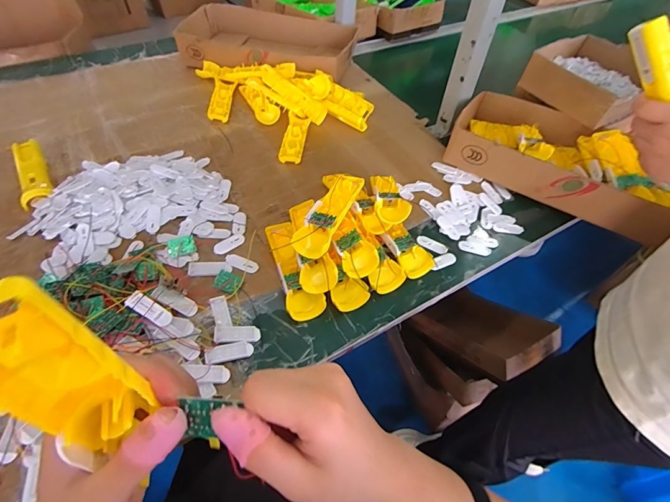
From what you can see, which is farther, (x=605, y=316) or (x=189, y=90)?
(x=189, y=90)

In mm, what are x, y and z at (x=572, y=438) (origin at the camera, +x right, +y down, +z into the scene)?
(375, 296, 555)

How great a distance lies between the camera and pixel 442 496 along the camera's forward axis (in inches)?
8.56

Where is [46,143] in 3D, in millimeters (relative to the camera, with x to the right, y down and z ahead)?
(-562, -210, 686)

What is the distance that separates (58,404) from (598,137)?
0.82 meters

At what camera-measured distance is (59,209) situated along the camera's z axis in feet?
1.77

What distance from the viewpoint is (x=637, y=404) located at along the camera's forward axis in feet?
1.50

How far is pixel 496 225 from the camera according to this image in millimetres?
611

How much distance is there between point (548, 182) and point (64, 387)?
684 millimetres

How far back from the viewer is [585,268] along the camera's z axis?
4.527 ft

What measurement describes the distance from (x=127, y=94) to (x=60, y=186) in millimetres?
361

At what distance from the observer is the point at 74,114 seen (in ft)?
2.47

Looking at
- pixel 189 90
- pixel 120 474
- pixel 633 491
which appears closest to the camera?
pixel 120 474

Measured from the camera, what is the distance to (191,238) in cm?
51.7

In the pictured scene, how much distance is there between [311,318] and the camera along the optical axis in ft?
1.58

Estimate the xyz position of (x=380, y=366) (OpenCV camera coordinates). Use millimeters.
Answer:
(154, 396, 1200)

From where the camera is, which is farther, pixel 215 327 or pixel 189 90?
pixel 189 90

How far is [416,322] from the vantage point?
3.396ft

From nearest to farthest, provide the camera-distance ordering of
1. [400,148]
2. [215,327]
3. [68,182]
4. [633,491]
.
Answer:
[215,327]
[68,182]
[400,148]
[633,491]

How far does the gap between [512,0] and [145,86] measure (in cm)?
138.1

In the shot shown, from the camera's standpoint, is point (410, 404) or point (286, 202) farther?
point (410, 404)

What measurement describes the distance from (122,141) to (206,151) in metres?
0.17

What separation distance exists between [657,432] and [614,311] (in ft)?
0.54
